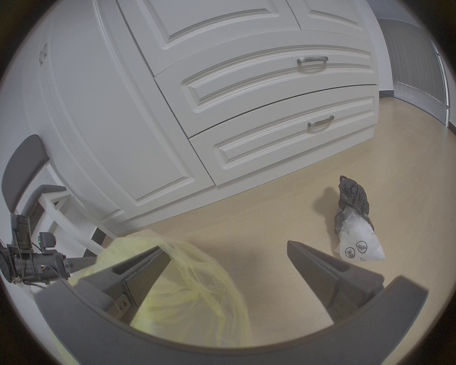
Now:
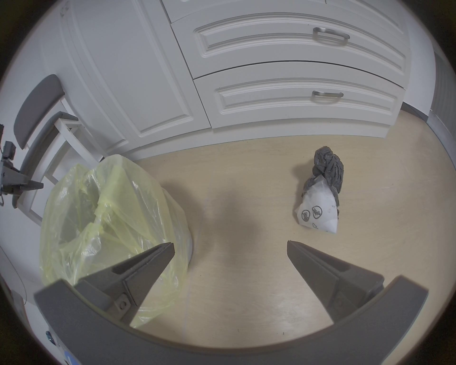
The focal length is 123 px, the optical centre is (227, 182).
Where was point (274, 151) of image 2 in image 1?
[287, 193]
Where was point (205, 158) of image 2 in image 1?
[216, 219]
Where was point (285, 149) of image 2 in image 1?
[296, 187]
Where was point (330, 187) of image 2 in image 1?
[362, 215]
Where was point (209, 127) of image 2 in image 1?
[213, 185]
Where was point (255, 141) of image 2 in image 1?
[263, 187]
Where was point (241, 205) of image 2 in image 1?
[278, 264]
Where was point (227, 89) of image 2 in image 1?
[226, 142]
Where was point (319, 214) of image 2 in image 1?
[365, 248]
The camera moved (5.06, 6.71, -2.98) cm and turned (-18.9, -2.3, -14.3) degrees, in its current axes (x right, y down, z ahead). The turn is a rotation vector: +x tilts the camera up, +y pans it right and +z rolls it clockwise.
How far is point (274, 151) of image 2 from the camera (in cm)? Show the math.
In image 1: (287, 193)
Lens distortion: small
Corrected for the turn = (287, 193) rotated by (18.9, 2.3, 14.3) degrees = (294, 168)
Shift in x = 294 − 274 = 20 px
Pixels from centre = 294 − 227 = 67 px
Depth = (focal length × move right − pixels from centre × move ahead) ÷ shift = (123 × 5.06 − 67 × (-2.98)) ÷ 20 = (622.38 − (-199.66)) ÷ 20 = 822.04 ÷ 20 = 41.1 cm
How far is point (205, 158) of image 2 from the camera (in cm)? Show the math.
In image 1: (216, 219)
Lens distortion: small
Corrected for the turn = (216, 219) rotated by (18.9, 2.3, 14.3) degrees = (218, 175)
Shift in y = 175 − 158 = 17 px
Pixels from centre = 175 − 182 = -7 px
Depth = (focal length × move down − pixels from centre × move ahead) ÷ shift = (123 × 6.71 − (-7) × (-2.98)) ÷ 17 = (825.33 − 20.86) ÷ 17 = 804.47 ÷ 17 = 47.3 cm
